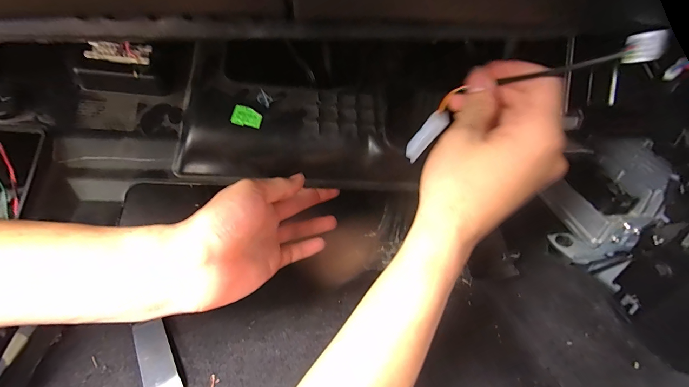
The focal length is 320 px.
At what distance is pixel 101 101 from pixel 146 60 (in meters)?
0.055

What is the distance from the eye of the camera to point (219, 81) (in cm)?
27.7

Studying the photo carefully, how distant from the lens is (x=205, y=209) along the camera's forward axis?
0.683 feet

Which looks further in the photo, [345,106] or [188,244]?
[345,106]

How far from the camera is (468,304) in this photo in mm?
373

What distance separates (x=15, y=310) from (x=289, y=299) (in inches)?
9.63

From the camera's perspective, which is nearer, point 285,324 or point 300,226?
point 300,226

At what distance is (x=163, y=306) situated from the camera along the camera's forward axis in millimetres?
191

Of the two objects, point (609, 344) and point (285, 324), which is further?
point (285, 324)

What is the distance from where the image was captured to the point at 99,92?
28.5 centimetres

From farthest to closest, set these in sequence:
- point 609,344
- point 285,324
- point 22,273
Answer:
point 285,324
point 609,344
point 22,273

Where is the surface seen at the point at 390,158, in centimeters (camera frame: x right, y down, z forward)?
(4.4, -3.4, 30.6)

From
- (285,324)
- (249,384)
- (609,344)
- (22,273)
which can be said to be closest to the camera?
(22,273)

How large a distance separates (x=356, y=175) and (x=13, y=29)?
9.44 inches

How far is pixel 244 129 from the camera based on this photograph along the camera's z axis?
0.274 meters

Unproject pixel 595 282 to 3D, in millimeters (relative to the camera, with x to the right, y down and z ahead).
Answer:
(239, 85, 303)

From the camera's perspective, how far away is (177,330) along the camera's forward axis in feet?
1.141

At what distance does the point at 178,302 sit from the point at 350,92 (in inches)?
8.87

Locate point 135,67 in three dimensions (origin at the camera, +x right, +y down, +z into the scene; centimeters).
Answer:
(-18.2, -10.9, 27.6)

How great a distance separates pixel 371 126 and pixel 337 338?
0.599ft

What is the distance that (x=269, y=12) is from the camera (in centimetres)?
12.8

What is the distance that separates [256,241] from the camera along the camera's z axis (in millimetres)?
247

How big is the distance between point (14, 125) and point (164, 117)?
0.107 metres
